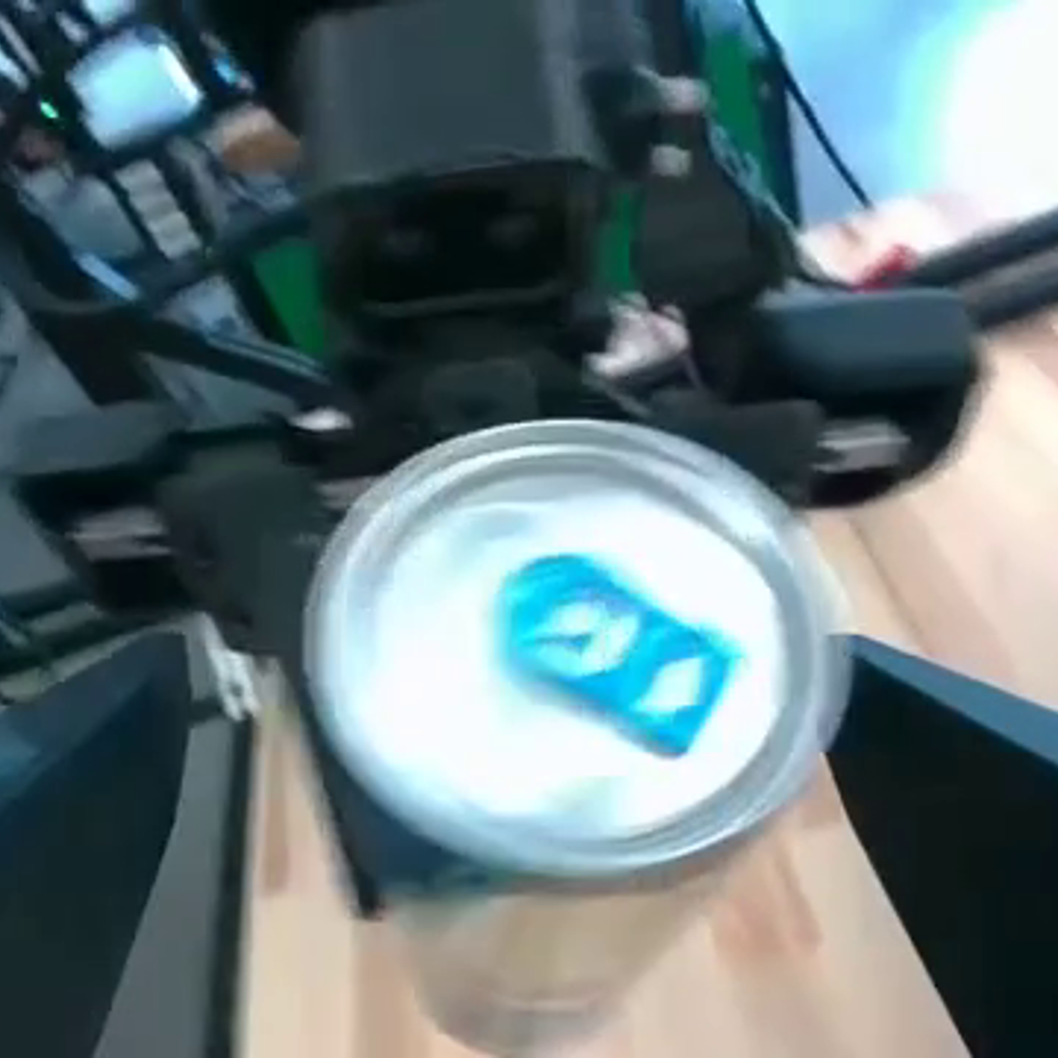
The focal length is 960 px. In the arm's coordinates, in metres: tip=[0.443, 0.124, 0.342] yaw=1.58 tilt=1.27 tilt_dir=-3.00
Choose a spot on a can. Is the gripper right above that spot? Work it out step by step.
Can: at (589, 812)
Going straight down, the gripper lands at: (527, 689)
Error right in the picture ~ 0.006 m
Error up in the picture ~ -0.019 m
Picture right, in the arm's axes = (cos(yaw), sin(yaw)) = (cos(1.58), sin(1.58)) = (-0.009, 1.000)
Picture up, in the arm's axes = (-sin(yaw), cos(yaw)) = (-1.000, -0.009)
Move = error right * picture right + error up * picture up = 0.006 * (-0.009, 1.000) + (-0.019) * (-1.000, -0.009) = (0.019, 0.006) m
Goal = tip + move = (0.443, 0.124) + (0.019, 0.006) = (0.462, 0.130) m
Distance to move = sqrt(0.019**2 + 0.006**2) = 0.01992 m
Lined up (within 0.02 m)? 0.01992 < 0.02, so yes
